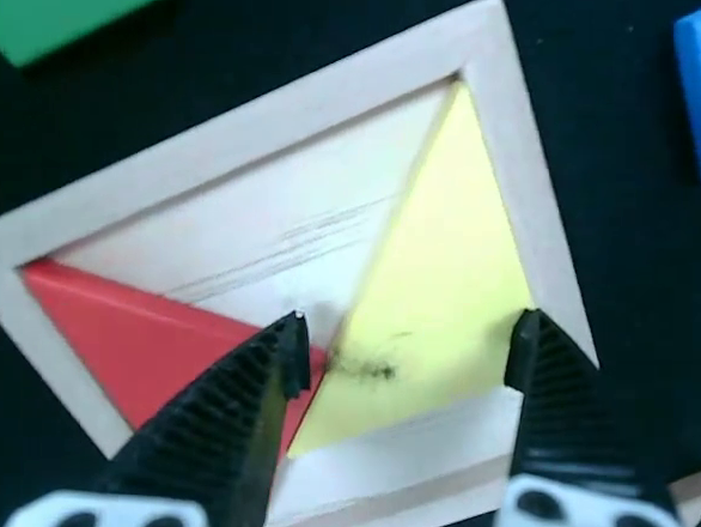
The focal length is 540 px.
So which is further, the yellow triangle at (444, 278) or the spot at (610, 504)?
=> yellow triangle at (444, 278)
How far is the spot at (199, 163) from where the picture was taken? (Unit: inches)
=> 4.4
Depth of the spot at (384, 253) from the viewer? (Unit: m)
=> 0.126
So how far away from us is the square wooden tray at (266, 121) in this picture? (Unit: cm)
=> 10.9
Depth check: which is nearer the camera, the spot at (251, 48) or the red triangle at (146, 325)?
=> spot at (251, 48)
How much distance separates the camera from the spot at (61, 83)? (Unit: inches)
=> 4.3
